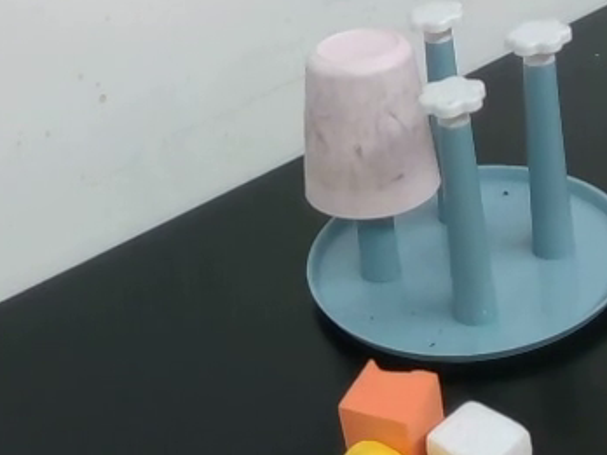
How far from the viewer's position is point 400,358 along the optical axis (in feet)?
1.893

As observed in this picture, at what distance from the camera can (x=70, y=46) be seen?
0.656 metres

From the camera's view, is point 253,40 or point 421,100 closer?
point 421,100

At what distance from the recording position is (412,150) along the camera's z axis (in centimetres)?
57.0

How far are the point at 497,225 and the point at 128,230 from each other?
24.9 cm

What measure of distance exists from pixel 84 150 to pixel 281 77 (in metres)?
0.160

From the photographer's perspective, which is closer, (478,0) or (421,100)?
(421,100)

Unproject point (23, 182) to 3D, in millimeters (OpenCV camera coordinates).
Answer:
(-176, -28, 666)

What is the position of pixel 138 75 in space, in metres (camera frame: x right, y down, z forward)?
(-0.107, -0.099, 0.693)

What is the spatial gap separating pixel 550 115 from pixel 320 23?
23.1 centimetres

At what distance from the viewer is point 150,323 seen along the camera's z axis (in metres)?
0.637

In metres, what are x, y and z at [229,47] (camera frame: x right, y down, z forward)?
(-0.051, -0.123, 0.729)

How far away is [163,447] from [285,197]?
25.1cm

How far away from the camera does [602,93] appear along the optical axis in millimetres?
810

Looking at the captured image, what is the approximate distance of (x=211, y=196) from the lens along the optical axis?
0.760m

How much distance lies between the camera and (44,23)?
0.640 meters

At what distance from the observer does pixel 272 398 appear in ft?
1.836

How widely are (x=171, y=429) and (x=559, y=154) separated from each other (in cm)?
26.6

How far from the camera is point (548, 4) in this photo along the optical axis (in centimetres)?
91.6

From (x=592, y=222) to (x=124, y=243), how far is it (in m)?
0.308

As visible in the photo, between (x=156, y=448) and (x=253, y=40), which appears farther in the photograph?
(x=253, y=40)
